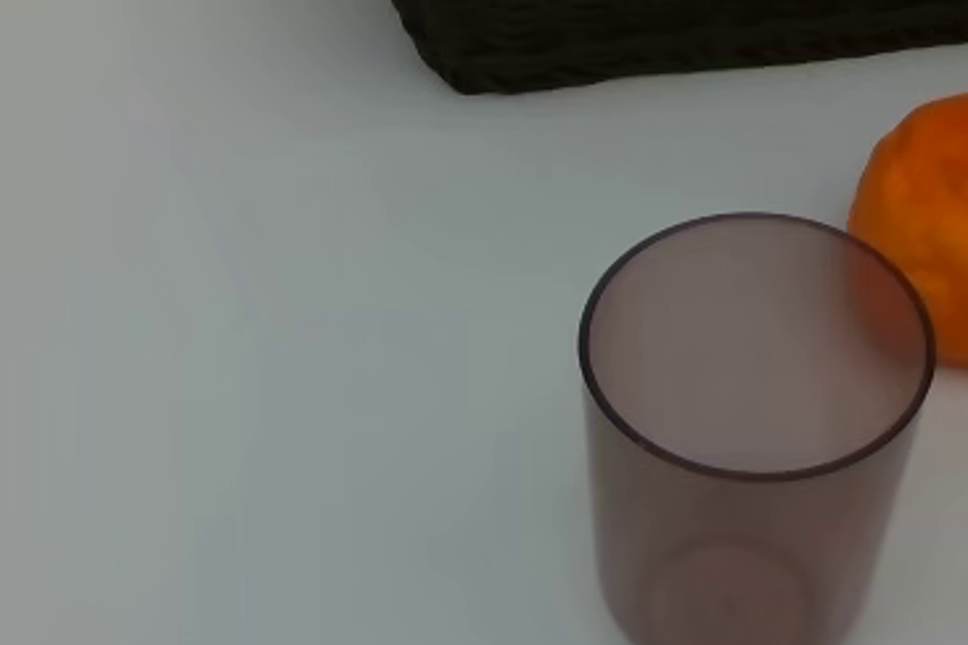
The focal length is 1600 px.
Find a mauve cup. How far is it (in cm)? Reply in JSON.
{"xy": [760, 352], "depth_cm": 37.7}
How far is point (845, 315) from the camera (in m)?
0.354
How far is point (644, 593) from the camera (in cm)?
36.8
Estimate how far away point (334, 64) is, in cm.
53.0
